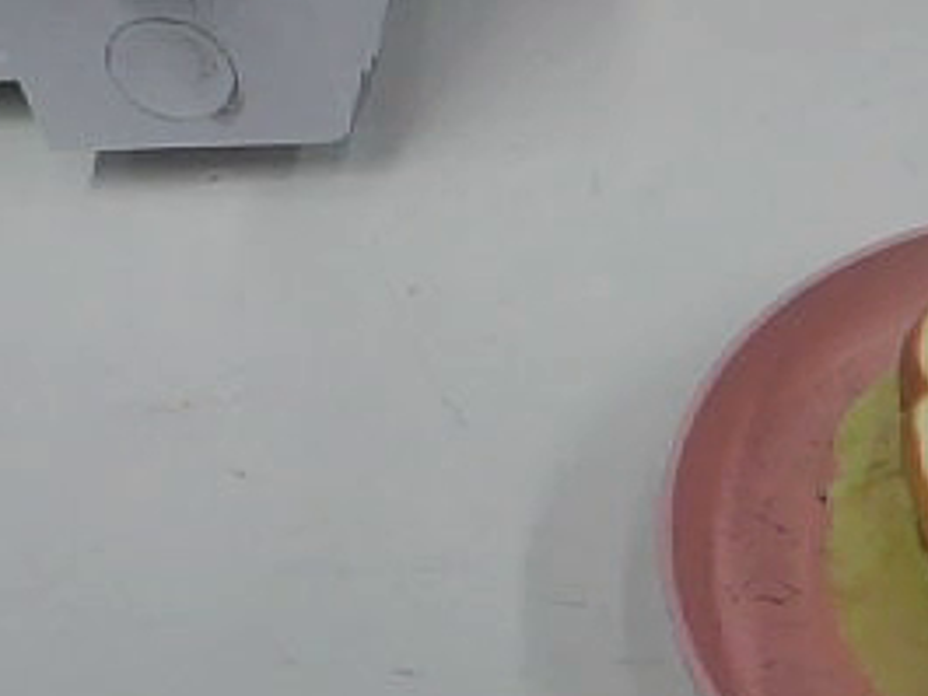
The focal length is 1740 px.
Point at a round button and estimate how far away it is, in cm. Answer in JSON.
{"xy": [169, 64], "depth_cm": 50.1}
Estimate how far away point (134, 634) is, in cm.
42.7
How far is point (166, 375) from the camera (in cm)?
48.5
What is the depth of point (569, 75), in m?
0.560
